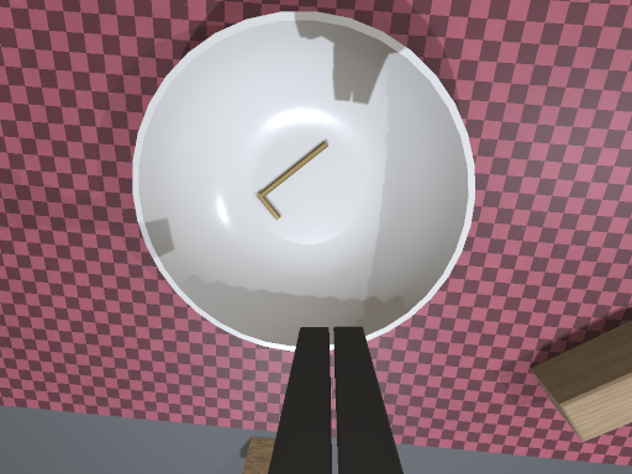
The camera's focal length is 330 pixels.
| measured depth of the point at (174, 332) | 22.9 centimeters |
| viewer distance to the hex key at pixel (285, 177) | 18.5 centimeters |
| farther target (the bowl at pixel (335, 210), the point at (46, 304)) | the point at (46, 304) |
| excess range of the point at (96, 243) relative to the point at (562, 109) | 3.7 centimeters |
| distance the point at (46, 304) to the bowl at pixel (335, 210) | 20.6 centimeters |
